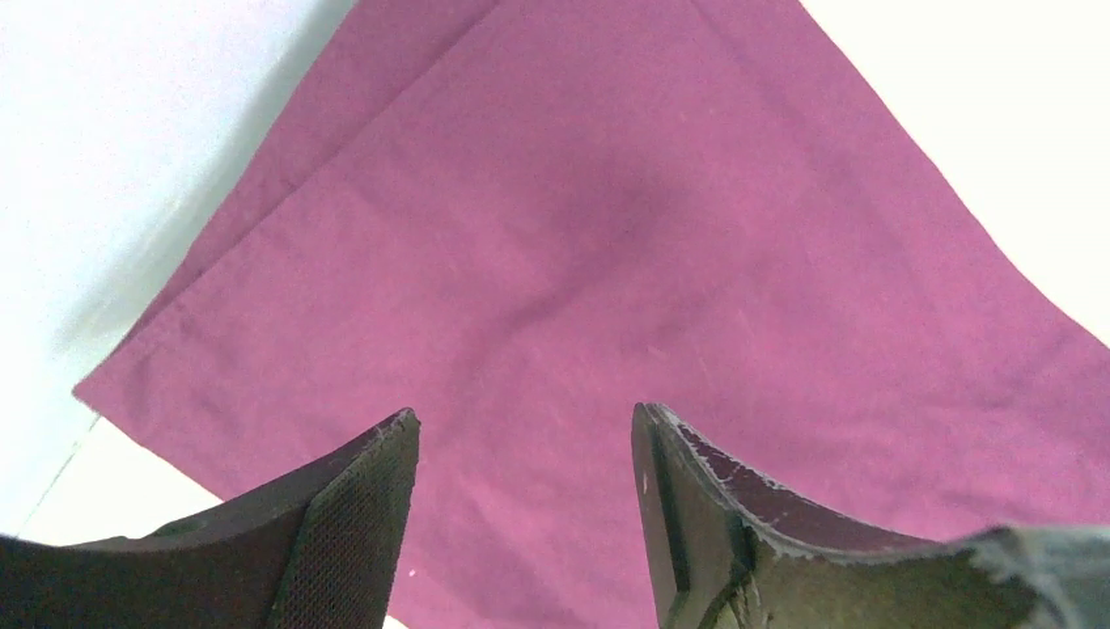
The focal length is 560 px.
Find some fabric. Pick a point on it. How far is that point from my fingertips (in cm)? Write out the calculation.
Where the fingertips would meet: pixel (533, 412), depth: about 14.8 cm
Fabric: pixel (638, 215), depth: about 25.2 cm
Ahead = object depth - fingertip depth = 25.2 - 14.8 = 10.4 cm
Right of the fingertips: about 4.1 cm
Down from the fingertips: about -7.1 cm
Distance = sqrt(ahead^2 + right^2 + down^2) = sqrt(10.4^2 + 4.1^2 + (-7.1)^2) = 13.2 cm
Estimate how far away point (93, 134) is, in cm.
17.5
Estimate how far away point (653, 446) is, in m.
0.115
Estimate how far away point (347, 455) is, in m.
0.104
